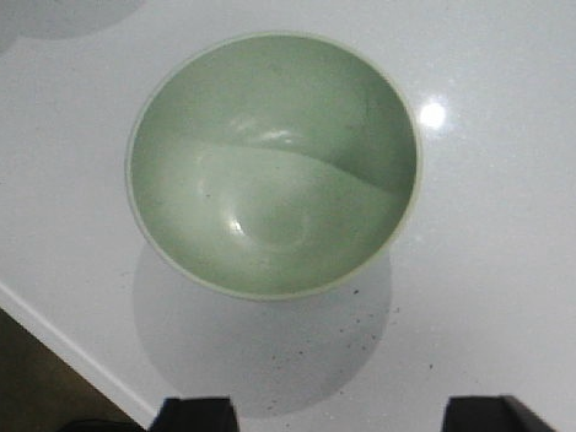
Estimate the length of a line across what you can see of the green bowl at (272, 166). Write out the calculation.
Actual span ≈ 13.0 cm
Opposite edges: (127, 166), (416, 166)
Span in the image = 416 − 127 = 289 px
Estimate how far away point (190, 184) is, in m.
0.306
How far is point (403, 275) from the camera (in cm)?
32.7
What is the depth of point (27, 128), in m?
0.358
